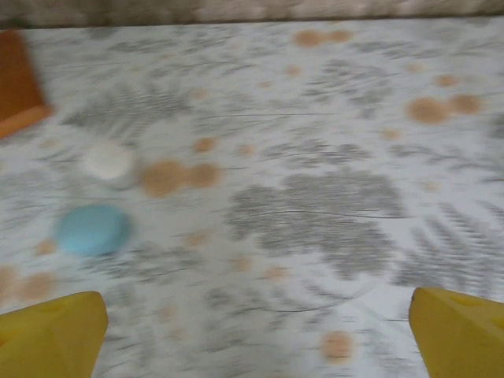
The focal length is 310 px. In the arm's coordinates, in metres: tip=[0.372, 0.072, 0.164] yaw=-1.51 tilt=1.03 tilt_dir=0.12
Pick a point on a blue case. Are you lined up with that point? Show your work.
Blue case: at (93, 230)
Spot straight below the gripper: (278, 355)
Offset right in the image ≈ -0.149 m
Offset up in the image ≈ 0.092 m
Image right, in the arm's axes = (cos(yaw), sin(yaw)) = (cos(-1.51), sin(-1.51)) = (0.061, -0.998)
Image up, in the arm's axes = (-sin(yaw), cos(yaw)) = (0.998, 0.061)
Move = offset right × image right + offset up × image up = -0.149 × (0.061, -0.998) + 0.092 × (0.998, 0.061) = (0.083, 0.154) m
Target = tip + move = (0.372, 0.072) + (0.083, 0.154) = (0.455, 0.226) m
Distance to move = √(0.083² + 0.154²) = 0.175 m
Lined up (within 0.02 m)? 0.175 ≥ 0.02, so no
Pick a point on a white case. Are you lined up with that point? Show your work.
White case: at (111, 161)
Spot straight below the gripper: (278, 355)
Offset right in the image ≈ -0.149 m
Offset up in the image ≈ 0.163 m
Image right, in the arm's axes = (cos(yaw), sin(yaw)) = (cos(-1.51), sin(-1.51)) = (0.061, -0.998)
Image up, in the arm's axes = (-sin(yaw), cos(yaw)) = (0.998, 0.061)
Move = offset right × image right + offset up × image up = -0.149 × (0.061, -0.998) + 0.163 × (0.998, 0.061) = (0.154, 0.159) m
Target = tip + move = (0.372, 0.072) + (0.154, 0.159) = (0.526, 0.231) m
Distance to move = √(0.154² + 0.159²) = 0.221 m
Lined up (within 0.02 m)? 0.221 ≥ 0.02, so no
